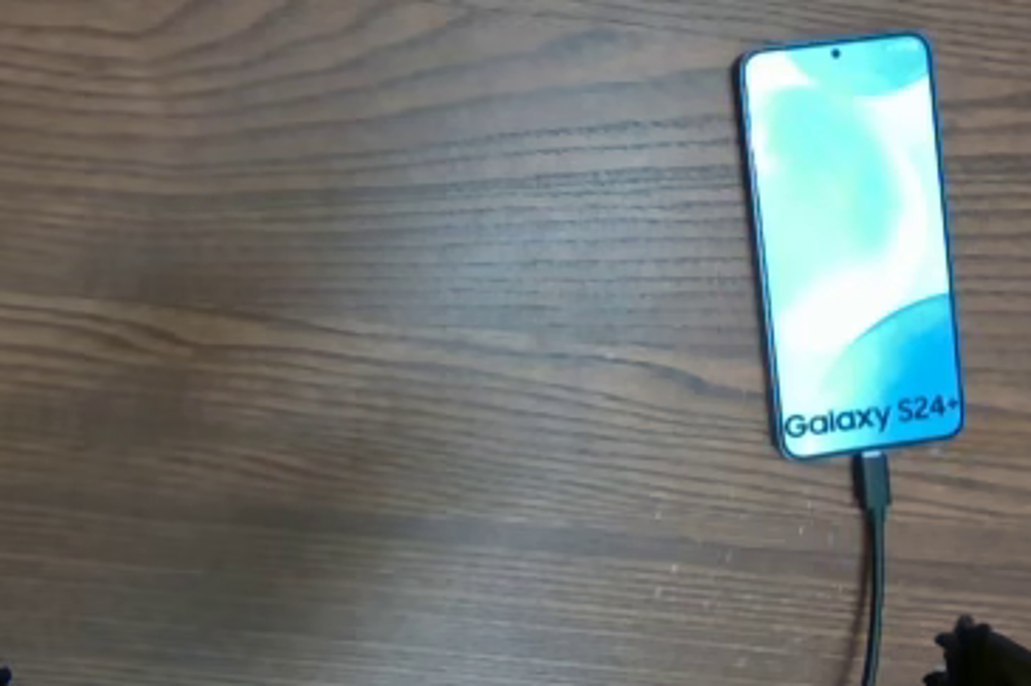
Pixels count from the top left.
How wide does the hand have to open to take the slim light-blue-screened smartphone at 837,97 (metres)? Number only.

0.073

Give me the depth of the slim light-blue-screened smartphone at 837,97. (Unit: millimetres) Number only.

343

